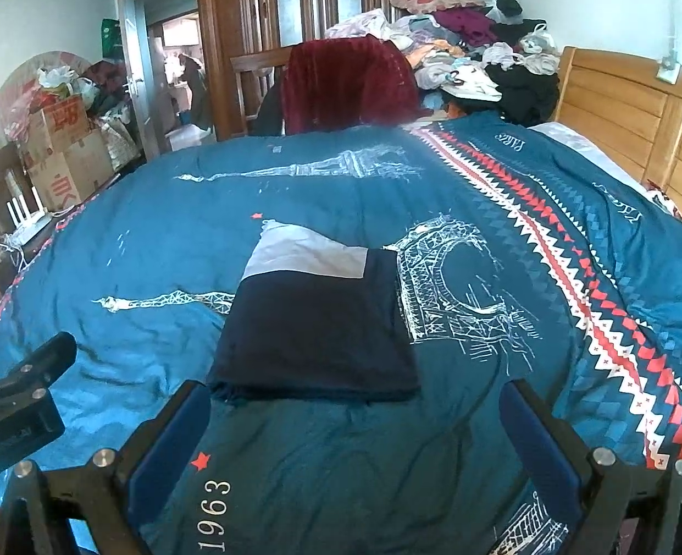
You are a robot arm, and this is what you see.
Q1. What's the distance to the spot at pixel (187,162) from the camera position?
A1. 112.2 centimetres

Q2. How far into the scene is the duvet at (467,438), counting from the camera?
A2. 32.5 centimetres

Q3. Find the depth of the spot at pixel (342,78).
A3. 142.6 centimetres

Q4. For this image, determine the depth of the chair at (351,86).
A4. 144.0 centimetres

Q5. 30 centimetres: is the garment at (319,328) farther than that from the camera?
A5. yes

Q6. the depth at the spot at pixel (497,533)?
A6. 22.6 centimetres

